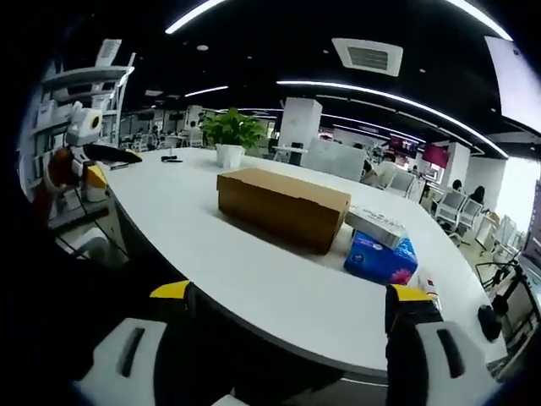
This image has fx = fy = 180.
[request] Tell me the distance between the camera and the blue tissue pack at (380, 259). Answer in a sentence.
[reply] The estimated depth of the blue tissue pack at (380, 259) from the camera is 263 millimetres.
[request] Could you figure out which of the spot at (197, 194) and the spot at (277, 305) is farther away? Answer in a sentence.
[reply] Between the spot at (197, 194) and the spot at (277, 305), the one lying at greater depth is the spot at (197, 194).
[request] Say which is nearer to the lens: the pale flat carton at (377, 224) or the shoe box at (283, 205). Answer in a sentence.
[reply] Between the pale flat carton at (377, 224) and the shoe box at (283, 205), the one that comes first in depth is the pale flat carton.
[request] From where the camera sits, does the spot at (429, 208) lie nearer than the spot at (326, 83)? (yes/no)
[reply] yes
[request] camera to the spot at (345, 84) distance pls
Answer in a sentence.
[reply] The depth of the spot at (345, 84) is 3252 millimetres.
